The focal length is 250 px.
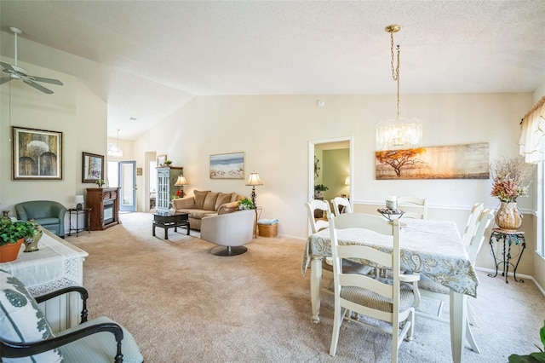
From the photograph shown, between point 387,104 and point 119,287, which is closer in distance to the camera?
point 119,287

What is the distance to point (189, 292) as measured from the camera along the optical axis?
9.09 ft

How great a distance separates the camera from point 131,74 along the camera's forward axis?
538 centimetres

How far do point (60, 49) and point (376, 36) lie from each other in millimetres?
5083

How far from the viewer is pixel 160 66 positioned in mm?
4582

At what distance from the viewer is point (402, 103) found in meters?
3.98

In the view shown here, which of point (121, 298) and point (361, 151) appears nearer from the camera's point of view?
point (121, 298)

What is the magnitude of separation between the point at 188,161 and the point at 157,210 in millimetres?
2005

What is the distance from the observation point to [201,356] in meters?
1.78

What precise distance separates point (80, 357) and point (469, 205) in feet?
14.5

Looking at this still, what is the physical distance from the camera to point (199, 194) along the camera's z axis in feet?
22.2

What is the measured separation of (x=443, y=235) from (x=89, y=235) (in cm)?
656

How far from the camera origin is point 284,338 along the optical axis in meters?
1.97

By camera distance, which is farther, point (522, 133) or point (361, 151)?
point (361, 151)

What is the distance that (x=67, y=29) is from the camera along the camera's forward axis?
350 centimetres

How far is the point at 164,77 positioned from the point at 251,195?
10.3ft

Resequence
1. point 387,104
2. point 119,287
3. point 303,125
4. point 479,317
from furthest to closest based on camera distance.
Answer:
point 303,125, point 387,104, point 119,287, point 479,317

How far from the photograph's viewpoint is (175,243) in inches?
193

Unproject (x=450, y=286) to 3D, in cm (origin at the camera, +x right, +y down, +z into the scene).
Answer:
(113, 67, 160)

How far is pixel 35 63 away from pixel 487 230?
8111 millimetres

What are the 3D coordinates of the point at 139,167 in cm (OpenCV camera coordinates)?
(-517, -55, 978)

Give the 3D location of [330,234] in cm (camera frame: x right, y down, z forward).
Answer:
(39, 36, 170)

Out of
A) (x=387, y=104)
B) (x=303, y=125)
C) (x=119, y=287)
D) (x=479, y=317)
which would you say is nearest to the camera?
(x=479, y=317)
